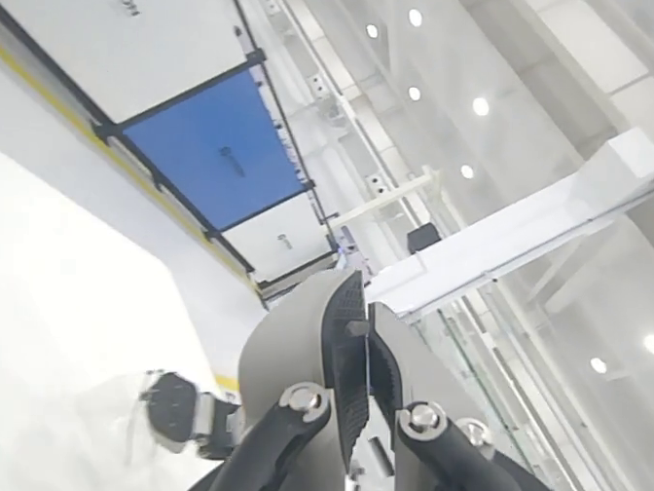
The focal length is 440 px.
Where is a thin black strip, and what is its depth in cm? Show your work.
Pixel: (252, 58)
Edges: (123, 130), (263, 54)
Span in the image = √((263 - 123)² + (130 - 54)²) = 159 px
True span ≈ 85.0 cm
Depth = focal length × true span / span in the image = 440 × 85.0 / 159 = 235.2 cm
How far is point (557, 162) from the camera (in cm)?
413.7
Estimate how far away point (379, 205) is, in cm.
552.8
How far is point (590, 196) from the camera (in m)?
3.170
